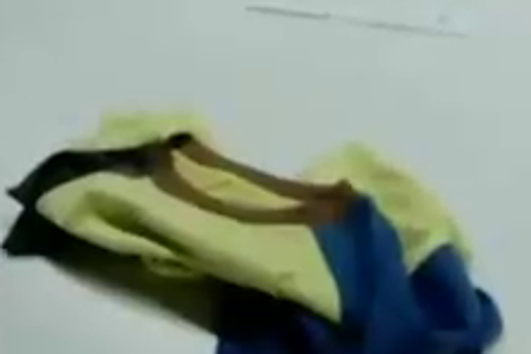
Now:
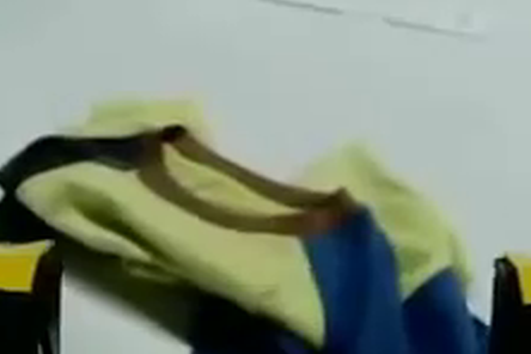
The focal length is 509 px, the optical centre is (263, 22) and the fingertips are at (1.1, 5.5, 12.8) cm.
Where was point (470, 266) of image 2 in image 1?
[469, 243]
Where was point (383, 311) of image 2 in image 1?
[392, 287]
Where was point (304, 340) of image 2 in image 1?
[325, 319]
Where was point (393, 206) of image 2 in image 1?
[393, 193]
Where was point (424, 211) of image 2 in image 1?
[423, 196]
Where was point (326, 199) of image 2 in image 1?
[330, 191]
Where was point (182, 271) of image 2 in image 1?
[204, 265]
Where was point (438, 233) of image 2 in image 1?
[437, 214]
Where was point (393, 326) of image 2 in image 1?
[402, 300]
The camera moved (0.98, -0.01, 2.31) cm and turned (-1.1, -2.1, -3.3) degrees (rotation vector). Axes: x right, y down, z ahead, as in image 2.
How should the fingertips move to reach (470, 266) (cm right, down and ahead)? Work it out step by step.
Match in image 1: (469, 243)
Lens distortion: too large to triangulate
Depth ≈ 23.1 cm
Right of the camera ≈ 10.9 cm
Down from the camera ≈ 12.9 cm
Offset = (right, down, depth) - fingertips = (10.9, 12.9, 23.1) - (1.1, 5.5, 12.8) = (9.8, 7.4, 10.3) cm
Would closing now pinch that exact spot? no
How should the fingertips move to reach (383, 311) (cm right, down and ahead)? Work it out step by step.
Match in image 1: (392, 287)
Lens distortion: too large to triangulate
Depth ≈ 17.8 cm
Right of the camera ≈ 4.9 cm
Down from the camera ≈ 11.7 cm
Offset = (right, down, depth) - fingertips = (4.9, 11.7, 17.8) - (1.1, 5.5, 12.8) = (3.8, 6.2, 5.0) cm
Would closing now pinch that exact spot? no
